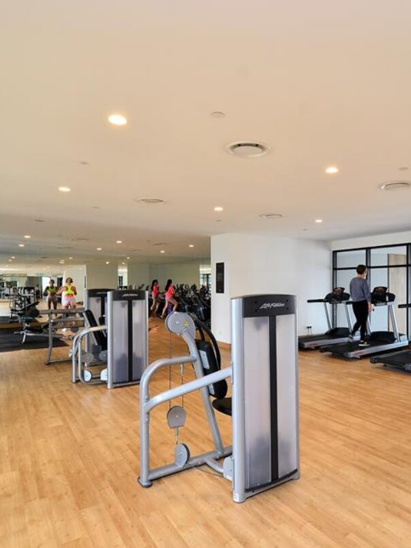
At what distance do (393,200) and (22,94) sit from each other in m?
4.64

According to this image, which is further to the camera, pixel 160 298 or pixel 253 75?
pixel 160 298

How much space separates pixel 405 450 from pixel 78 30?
368 centimetres

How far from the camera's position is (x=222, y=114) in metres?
2.41

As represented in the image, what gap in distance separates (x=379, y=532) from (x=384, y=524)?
0.09 metres

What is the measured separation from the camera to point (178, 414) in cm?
261

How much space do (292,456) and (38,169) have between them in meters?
3.48

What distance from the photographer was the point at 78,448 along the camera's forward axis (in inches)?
120

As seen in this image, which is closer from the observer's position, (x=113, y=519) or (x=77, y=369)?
(x=113, y=519)

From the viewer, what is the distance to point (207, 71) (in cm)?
192

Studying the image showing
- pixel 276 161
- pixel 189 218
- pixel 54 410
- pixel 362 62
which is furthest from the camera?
pixel 189 218

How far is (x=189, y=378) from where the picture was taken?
536 cm

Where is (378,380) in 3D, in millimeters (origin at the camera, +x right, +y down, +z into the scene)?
(2568, 1576, 5175)

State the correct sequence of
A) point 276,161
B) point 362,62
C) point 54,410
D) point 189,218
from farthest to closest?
point 189,218, point 54,410, point 276,161, point 362,62

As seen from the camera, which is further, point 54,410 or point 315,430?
point 54,410

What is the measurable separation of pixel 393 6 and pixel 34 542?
3.13 meters

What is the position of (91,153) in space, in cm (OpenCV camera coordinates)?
(-102, -107, 313)

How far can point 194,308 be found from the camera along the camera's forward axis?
10.4 metres

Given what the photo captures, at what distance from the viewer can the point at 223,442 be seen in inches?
124

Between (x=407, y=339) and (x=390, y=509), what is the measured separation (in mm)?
6380

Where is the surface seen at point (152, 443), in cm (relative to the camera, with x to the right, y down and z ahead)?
(-48, 152, 315)

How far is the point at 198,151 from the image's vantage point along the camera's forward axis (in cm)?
309

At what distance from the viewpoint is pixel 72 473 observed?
2.62m
